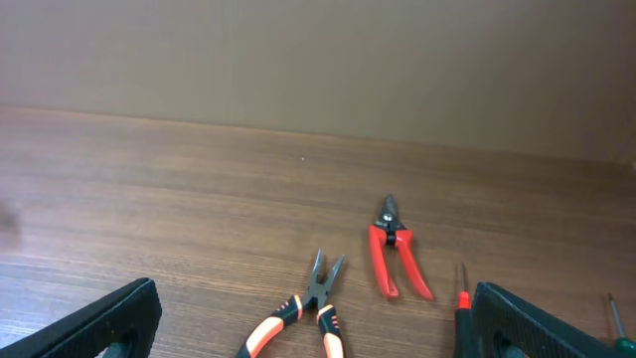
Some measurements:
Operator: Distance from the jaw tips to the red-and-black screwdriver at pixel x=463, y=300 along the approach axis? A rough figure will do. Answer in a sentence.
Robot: Only counting the approach direction, the red-and-black screwdriver at pixel x=463, y=300 is forward of the fingertip plane by 0.15 m.
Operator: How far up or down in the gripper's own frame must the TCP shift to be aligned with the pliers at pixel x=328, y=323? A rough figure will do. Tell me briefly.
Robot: The gripper should go 0.15 m down.
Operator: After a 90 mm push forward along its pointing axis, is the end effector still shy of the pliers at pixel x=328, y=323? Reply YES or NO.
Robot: YES
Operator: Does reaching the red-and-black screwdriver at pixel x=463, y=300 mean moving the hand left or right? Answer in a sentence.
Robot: From the hand's current position, the red-and-black screwdriver at pixel x=463, y=300 is to the right.
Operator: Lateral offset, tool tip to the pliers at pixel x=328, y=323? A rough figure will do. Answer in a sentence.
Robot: In the left-right direction, the pliers at pixel x=328, y=323 is displaced from the claw by 0.01 m right.
